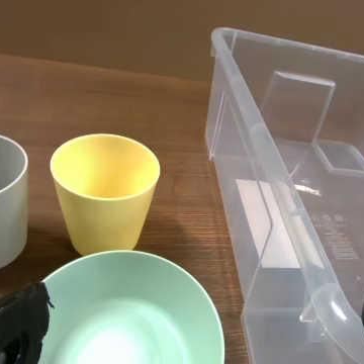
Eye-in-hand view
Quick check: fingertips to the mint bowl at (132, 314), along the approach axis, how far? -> About 10.4 cm.
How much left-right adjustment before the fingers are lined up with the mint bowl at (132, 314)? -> Roughly 5.6 cm to the left.
